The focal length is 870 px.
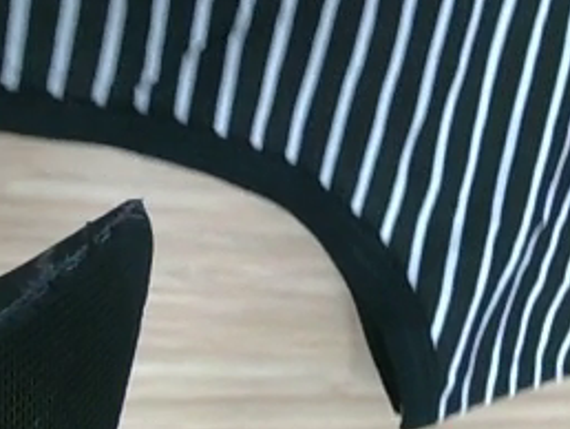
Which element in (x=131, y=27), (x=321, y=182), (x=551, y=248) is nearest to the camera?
(x=131, y=27)

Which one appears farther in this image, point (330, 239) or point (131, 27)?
point (330, 239)

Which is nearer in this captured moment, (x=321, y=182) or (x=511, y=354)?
(x=321, y=182)

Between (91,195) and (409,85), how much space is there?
3.15 inches

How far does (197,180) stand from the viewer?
0.212 metres

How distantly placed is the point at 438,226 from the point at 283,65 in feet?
0.211

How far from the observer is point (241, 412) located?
0.810 ft

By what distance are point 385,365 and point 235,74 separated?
0.098m

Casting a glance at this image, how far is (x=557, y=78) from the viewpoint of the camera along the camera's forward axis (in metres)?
0.221

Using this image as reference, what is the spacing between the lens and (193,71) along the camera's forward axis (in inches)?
7.85

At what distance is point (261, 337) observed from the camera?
0.237m

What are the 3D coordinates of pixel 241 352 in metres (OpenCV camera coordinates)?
(-0.011, 0.036, 0.238)

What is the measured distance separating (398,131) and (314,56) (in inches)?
1.21

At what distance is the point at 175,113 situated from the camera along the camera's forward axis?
0.203 m

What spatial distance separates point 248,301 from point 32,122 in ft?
0.233

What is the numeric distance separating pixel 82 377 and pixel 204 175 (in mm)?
99

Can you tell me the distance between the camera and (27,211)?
20.7 cm

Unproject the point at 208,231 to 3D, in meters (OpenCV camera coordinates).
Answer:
(-0.018, 0.004, 0.219)

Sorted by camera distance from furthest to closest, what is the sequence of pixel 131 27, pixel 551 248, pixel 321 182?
pixel 551 248 > pixel 321 182 > pixel 131 27

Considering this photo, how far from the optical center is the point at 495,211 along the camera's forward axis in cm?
23.6

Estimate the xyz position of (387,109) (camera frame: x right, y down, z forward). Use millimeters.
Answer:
(26, -26, 214)

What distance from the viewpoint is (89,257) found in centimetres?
12.0

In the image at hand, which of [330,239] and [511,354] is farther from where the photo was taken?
[511,354]
